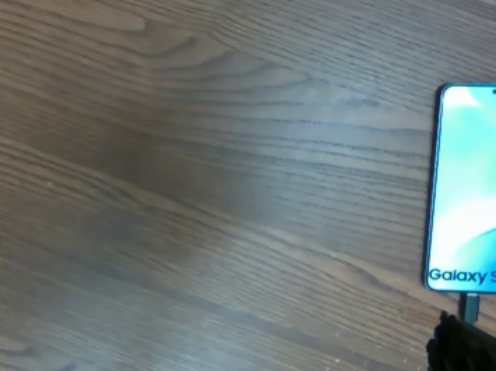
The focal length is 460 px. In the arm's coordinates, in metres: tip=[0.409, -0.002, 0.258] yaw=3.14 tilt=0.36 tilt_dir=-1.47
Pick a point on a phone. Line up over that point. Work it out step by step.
Phone: at (492, 113)
Going straight down, the gripper lands at: (199, 194)
Error right in the image: about 0.214 m
Error up in the image: about 0.064 m
Image right, in the arm's axes = (cos(yaw), sin(yaw)) = (cos(3.14), sin(3.14)) = (-1.000, 0.002)
Image up, in the arm's axes = (-sin(yaw), cos(yaw)) = (-0.002, -1.000)
Move = error right * image right + error up * image up = 0.214 * (-1.000, 0.002) + 0.064 * (-0.002, -1.000) = (-0.214, -0.064) m
Target = tip + move = (0.409, -0.002) + (-0.214, -0.064) = (0.195, -0.066) m
Distance to move = sqrt((-0.214)^2 + (-0.064)^2) = 0.223 m
Already lined up (within 0.02 m)? 0.223 >= 0.02, so no
